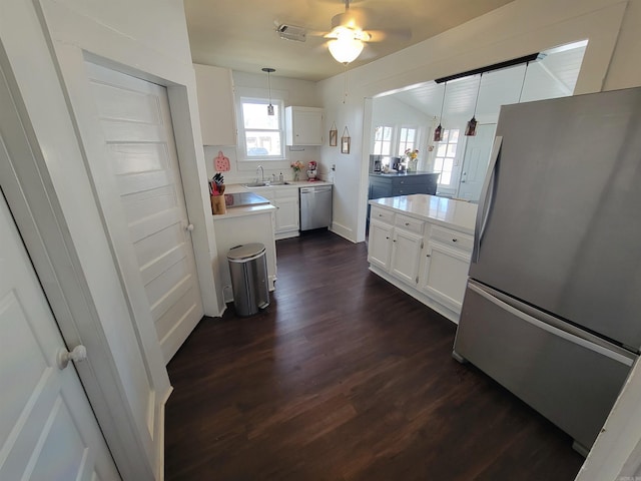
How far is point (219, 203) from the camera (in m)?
2.50
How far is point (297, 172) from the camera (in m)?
4.97
